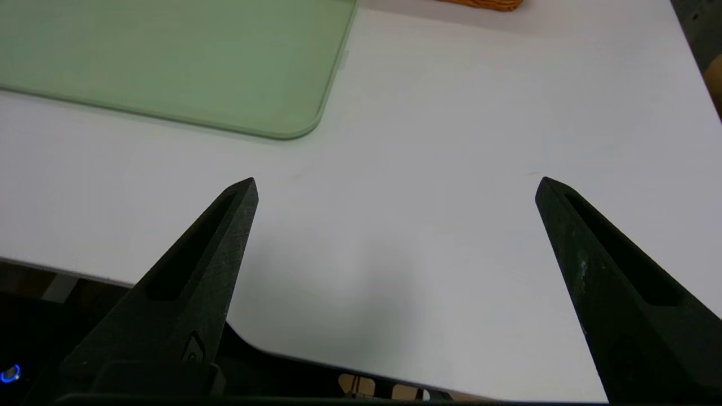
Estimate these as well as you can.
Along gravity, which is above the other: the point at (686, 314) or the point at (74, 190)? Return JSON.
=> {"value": "point at (686, 314)"}
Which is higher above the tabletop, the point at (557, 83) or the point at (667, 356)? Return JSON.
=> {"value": "point at (667, 356)"}
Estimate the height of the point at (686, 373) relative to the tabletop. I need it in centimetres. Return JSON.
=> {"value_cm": 19.8}
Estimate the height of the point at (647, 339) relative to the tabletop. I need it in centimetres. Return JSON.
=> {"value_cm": 19.2}
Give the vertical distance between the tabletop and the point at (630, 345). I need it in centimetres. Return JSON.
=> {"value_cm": 18.7}
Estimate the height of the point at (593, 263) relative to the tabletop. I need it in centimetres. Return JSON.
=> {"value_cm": 18.2}
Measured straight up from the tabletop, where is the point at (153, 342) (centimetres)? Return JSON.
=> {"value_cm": 19.2}
